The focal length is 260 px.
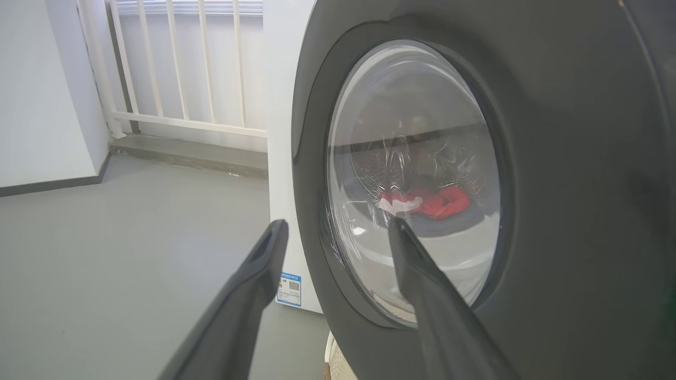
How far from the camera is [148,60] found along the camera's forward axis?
120.3 cm

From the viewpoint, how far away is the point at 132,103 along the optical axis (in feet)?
4.42

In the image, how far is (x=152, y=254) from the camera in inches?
34.04

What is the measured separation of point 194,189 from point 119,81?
2.299 ft

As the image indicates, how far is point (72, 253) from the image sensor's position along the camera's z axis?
0.84m

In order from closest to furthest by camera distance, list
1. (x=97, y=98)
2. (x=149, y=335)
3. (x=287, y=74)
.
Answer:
(x=287, y=74) < (x=149, y=335) < (x=97, y=98)

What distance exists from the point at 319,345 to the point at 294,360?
0.07m

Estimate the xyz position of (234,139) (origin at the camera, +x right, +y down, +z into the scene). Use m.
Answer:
(-0.574, -0.257, 1.463)

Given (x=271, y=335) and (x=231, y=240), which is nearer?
(x=271, y=335)

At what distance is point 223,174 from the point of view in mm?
1455

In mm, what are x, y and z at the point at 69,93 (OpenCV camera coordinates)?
(-1146, -395, 1049)

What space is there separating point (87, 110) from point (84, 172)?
0.988 ft

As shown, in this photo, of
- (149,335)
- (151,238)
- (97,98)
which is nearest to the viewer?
(149,335)

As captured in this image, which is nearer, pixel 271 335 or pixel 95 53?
pixel 271 335

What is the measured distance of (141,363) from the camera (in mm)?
539

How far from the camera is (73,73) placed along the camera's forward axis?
3.520ft

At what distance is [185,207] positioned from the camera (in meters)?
1.14

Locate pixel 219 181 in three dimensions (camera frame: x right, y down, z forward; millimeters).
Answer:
(-617, -14, 1374)

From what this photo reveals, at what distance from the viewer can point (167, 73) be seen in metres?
1.23

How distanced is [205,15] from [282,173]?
977 mm

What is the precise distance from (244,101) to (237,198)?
0.47 meters

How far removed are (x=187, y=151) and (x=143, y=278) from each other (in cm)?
86.4

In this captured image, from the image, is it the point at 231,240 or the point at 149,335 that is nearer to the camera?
the point at 149,335
